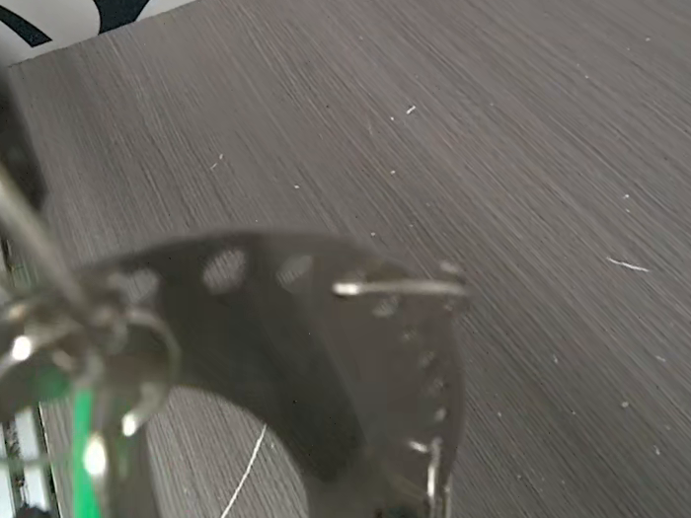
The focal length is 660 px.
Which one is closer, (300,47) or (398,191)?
(398,191)

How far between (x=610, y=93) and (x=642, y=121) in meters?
0.035

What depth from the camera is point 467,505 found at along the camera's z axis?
0.378 meters

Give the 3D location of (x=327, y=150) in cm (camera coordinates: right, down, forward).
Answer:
(-1.8, -8.1, 52.0)

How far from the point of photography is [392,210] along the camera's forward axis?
0.488 m

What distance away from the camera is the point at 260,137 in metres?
0.529

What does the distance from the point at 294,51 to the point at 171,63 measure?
0.378 feet

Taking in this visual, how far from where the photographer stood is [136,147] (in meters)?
0.521

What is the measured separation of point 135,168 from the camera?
507mm

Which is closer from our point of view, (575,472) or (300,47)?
(575,472)

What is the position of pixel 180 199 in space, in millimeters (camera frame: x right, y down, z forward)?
(-128, -42, 489)

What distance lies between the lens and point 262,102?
1.818 feet

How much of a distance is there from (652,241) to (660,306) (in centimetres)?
4.7

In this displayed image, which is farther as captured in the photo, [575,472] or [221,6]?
[221,6]

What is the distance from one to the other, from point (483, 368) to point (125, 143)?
0.314m

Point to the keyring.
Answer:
(236, 280)

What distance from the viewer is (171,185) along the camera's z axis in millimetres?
497

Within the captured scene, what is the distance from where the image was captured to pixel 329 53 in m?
0.593
